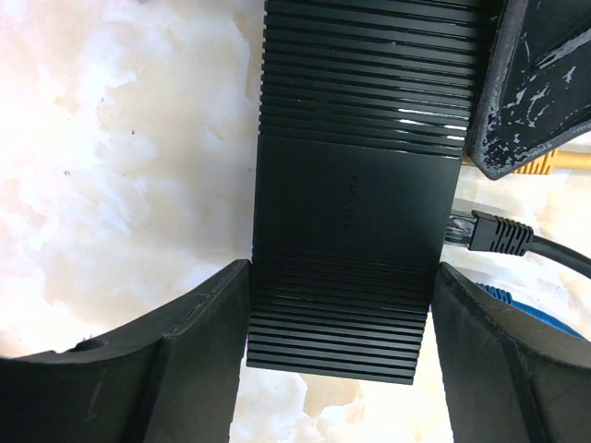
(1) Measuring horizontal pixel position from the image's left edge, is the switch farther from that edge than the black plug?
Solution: no
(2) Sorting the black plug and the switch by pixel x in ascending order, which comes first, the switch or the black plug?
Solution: the switch
